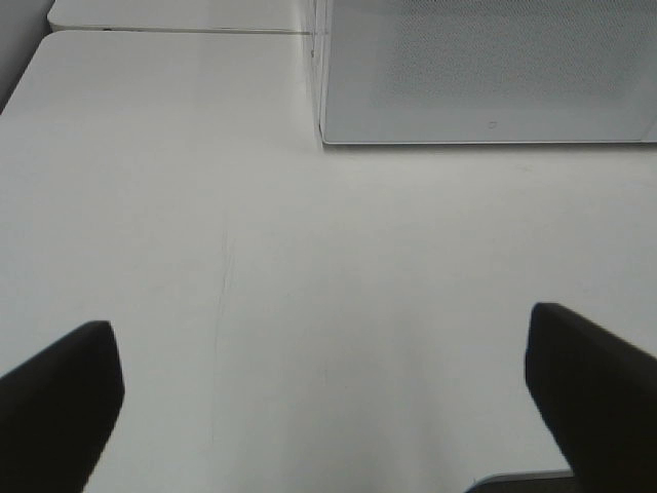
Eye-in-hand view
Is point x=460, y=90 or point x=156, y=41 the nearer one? Point x=460, y=90
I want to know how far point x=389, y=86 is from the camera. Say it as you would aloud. Forty-nine centimetres
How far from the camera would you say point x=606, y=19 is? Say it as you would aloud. Forty-six centimetres
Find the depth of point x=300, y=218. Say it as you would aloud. Forty-nine centimetres
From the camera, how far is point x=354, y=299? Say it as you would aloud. Forty-three centimetres
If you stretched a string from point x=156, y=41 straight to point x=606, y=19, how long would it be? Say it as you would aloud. Fifty-four centimetres
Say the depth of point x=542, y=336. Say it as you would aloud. Eleven centimetres
